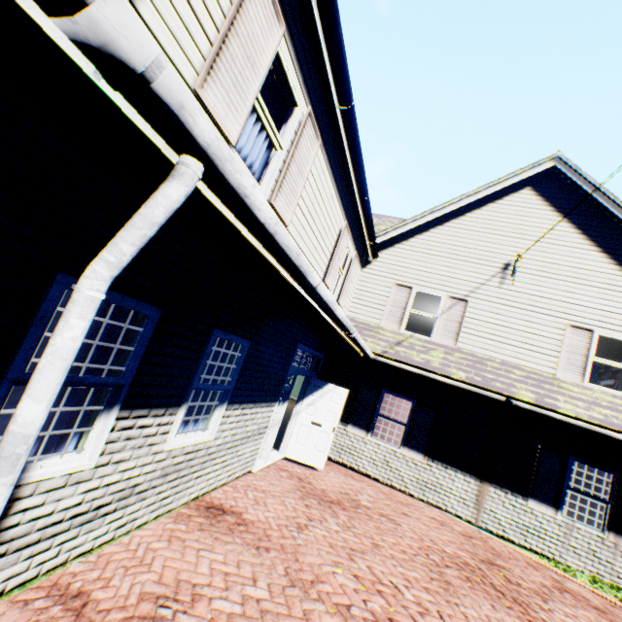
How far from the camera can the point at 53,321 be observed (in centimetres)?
258

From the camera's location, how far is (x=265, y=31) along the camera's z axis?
3.34 meters

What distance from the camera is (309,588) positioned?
12.5 ft

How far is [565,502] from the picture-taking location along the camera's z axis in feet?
36.2

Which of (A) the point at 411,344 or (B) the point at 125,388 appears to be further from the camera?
(A) the point at 411,344

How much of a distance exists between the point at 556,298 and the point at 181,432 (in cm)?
1050

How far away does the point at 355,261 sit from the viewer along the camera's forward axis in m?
9.47

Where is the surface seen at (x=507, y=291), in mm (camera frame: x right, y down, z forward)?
(6086, -616, 9617)

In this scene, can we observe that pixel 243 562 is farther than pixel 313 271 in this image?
Yes

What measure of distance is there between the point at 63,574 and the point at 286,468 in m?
5.37

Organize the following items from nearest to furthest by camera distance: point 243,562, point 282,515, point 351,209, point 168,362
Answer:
1. point 168,362
2. point 243,562
3. point 282,515
4. point 351,209

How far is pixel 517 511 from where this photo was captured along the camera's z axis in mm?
8195

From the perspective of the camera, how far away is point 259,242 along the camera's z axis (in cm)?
222

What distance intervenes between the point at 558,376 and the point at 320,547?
8.02 metres

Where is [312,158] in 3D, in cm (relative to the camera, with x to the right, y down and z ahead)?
(2, -250, 511)

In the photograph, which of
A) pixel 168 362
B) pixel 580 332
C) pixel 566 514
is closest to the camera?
pixel 168 362

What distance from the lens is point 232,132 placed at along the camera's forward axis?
10.8ft

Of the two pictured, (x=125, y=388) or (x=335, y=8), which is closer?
(x=125, y=388)

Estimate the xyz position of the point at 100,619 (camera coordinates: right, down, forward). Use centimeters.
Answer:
(-176, 258, 260)

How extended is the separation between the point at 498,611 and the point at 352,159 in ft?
26.3

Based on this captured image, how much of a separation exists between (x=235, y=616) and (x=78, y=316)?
136 inches

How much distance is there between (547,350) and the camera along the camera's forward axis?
8.94 metres

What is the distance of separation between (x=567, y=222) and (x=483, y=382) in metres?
5.94
